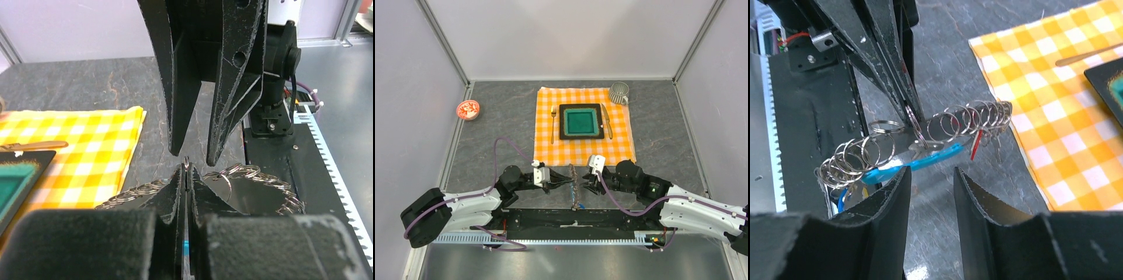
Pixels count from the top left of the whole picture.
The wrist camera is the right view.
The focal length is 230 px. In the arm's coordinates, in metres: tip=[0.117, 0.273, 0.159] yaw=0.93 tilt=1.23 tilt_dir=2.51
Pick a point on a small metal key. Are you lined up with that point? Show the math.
Small metal key: at (998, 153)
Going straight down, the gripper lands at: (936, 198)
Gap right in the image ≈ 0.081 m
Gap up in the image ≈ 0.058 m
Image right, in the arm's axes = (cos(yaw), sin(yaw)) = (cos(0.93), sin(0.93)) = (0.598, 0.802)
Image up, in the arm's axes = (-sin(yaw), cos(yaw)) = (-0.802, 0.598)
Move = gap right × image right + gap up × image up = 0.081 × (0.598, 0.802) + 0.058 × (-0.802, 0.598) = (0.002, 0.100) m
Target = tip + move = (0.117, 0.273) + (0.002, 0.100) = (0.119, 0.373) m
Length of the move = √(0.002² + 0.100²) = 0.100 m
Lined up (within 0.02 m)? 0.100 ≥ 0.02, so no
